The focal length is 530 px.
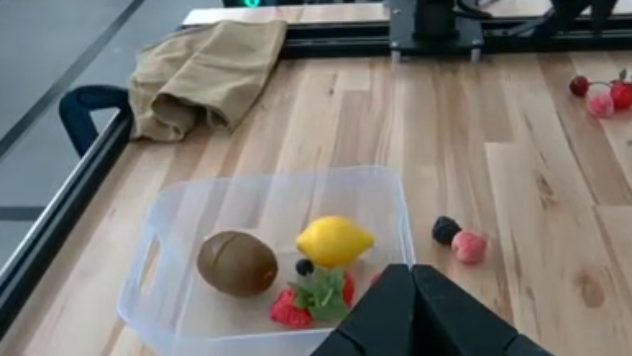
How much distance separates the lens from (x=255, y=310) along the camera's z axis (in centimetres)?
42.6

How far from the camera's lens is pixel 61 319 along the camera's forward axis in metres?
0.445

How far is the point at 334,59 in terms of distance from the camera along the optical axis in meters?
0.743

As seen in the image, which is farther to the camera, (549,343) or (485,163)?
(485,163)

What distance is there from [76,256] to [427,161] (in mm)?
346

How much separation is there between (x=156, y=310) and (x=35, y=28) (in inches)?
128.94

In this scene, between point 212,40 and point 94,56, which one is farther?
point 94,56

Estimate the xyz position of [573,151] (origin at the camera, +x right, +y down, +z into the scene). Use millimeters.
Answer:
(270, -28, 533)

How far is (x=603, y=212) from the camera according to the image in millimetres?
461

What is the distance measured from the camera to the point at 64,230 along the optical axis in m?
0.519

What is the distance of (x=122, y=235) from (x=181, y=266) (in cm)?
7.8

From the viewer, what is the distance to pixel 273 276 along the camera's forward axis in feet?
1.398

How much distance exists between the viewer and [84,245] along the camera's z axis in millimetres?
508

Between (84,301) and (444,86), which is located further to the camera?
(444,86)

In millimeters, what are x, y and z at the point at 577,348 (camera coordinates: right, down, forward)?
(189, 124, 363)

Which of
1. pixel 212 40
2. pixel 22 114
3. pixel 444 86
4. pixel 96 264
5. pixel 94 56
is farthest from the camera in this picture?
pixel 94 56

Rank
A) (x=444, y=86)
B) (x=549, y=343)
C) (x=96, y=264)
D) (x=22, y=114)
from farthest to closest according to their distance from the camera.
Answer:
(x=22, y=114) → (x=444, y=86) → (x=96, y=264) → (x=549, y=343)

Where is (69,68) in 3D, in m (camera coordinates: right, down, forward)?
(-1.211, -0.543, 2.788)

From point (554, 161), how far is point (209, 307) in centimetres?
36.3

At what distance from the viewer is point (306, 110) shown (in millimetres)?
647

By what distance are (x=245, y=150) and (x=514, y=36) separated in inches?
15.65

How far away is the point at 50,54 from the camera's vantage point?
2.929 m

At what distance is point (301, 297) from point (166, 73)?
38.9 centimetres
